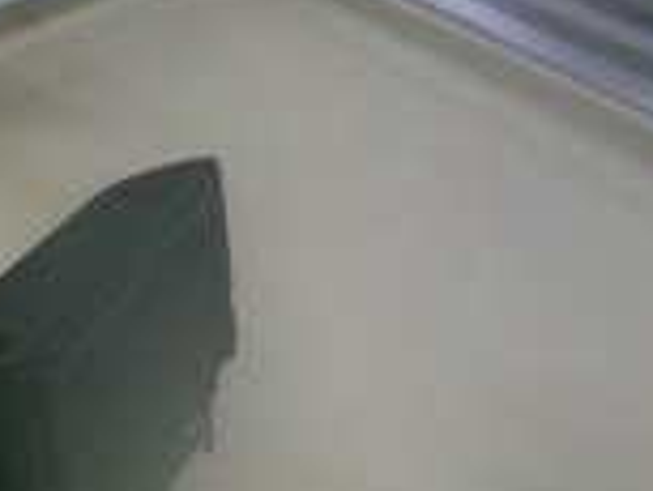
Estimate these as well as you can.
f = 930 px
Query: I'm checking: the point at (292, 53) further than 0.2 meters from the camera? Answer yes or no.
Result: yes
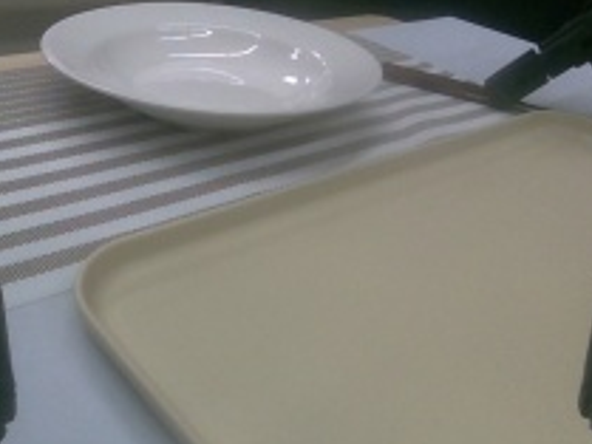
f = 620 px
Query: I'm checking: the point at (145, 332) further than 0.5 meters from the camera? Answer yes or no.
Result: no
